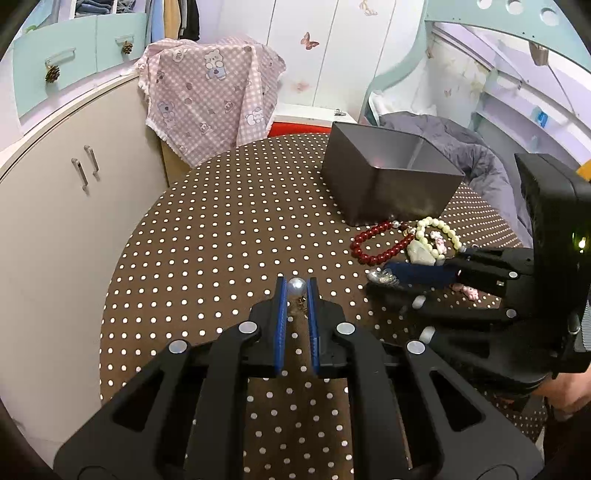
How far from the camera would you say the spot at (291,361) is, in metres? 0.123 m
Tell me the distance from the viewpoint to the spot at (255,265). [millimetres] 169 mm
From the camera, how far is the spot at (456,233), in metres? 0.236 m
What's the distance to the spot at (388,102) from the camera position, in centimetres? 140.3 cm
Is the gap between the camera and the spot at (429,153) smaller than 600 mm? yep
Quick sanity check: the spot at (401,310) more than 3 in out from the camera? yep
